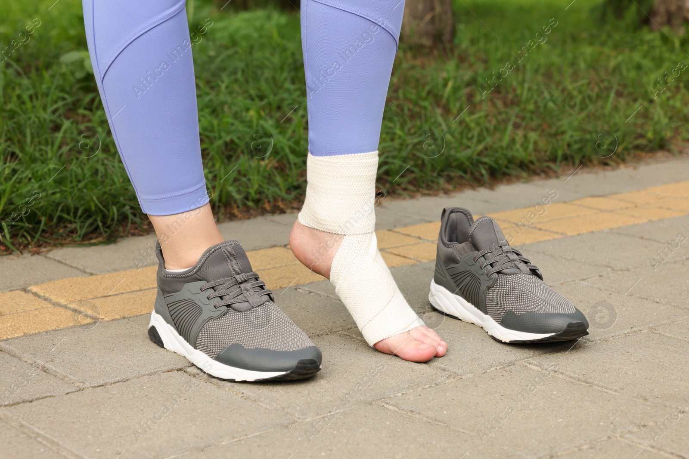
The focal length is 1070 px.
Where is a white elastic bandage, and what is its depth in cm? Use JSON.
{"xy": [358, 244], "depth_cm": 132.3}
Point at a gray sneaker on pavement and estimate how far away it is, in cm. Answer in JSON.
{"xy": [228, 321], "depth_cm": 124.4}
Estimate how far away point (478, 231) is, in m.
1.40
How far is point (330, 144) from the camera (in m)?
1.30
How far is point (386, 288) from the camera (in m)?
1.31
